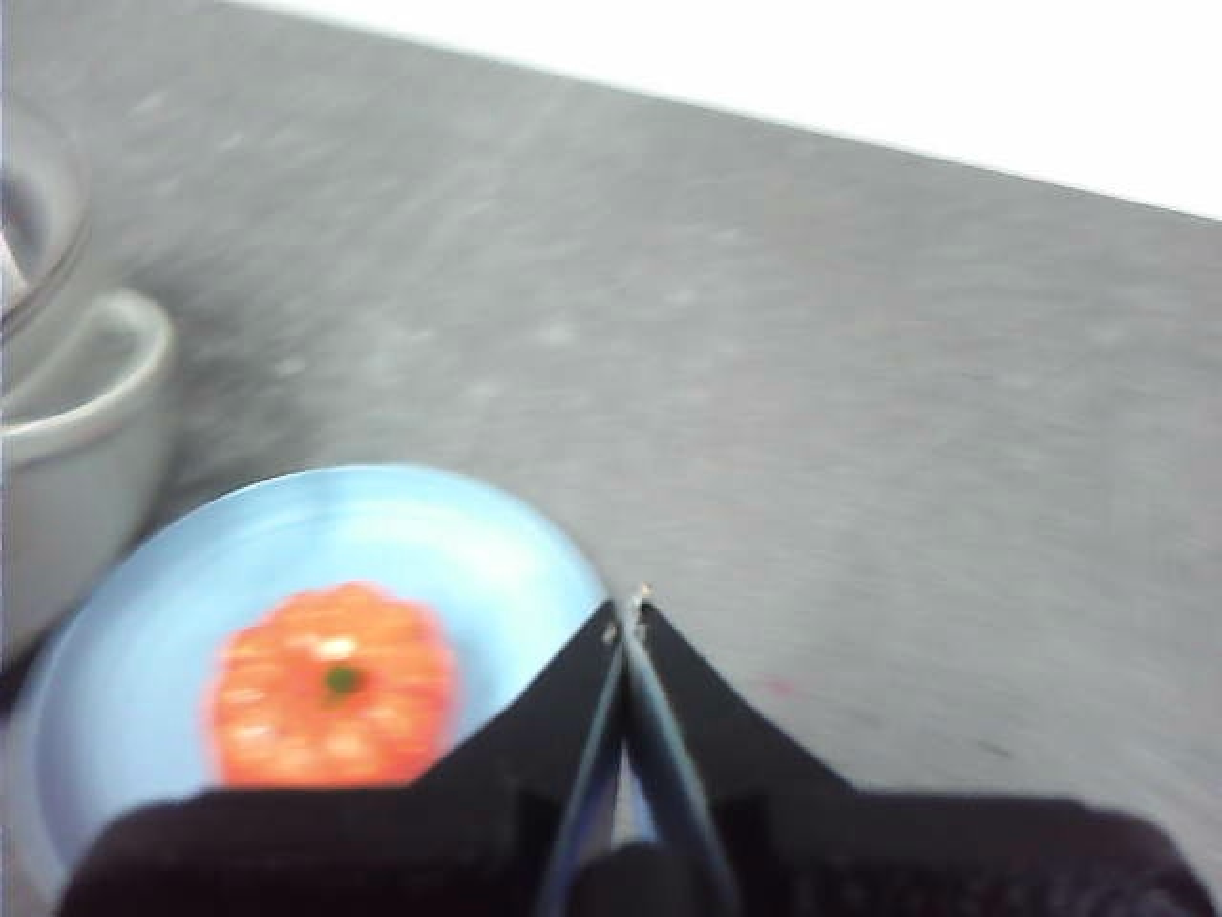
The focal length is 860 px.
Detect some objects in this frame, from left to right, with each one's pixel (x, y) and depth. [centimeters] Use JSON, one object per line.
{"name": "gray metal pot", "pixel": [86, 367], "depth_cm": 28.0}
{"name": "blue plate", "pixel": [109, 719], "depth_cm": 30.3}
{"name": "orange toy pumpkin", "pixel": [346, 684], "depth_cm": 26.9}

